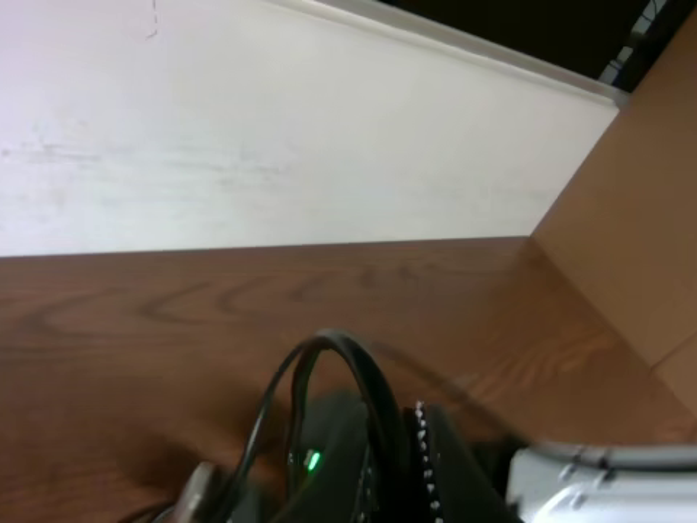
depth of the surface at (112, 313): 579 mm
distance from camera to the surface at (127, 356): 546 mm
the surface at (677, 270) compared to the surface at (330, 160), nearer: the surface at (330, 160)
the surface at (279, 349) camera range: 627 mm
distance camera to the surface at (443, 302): 823 mm
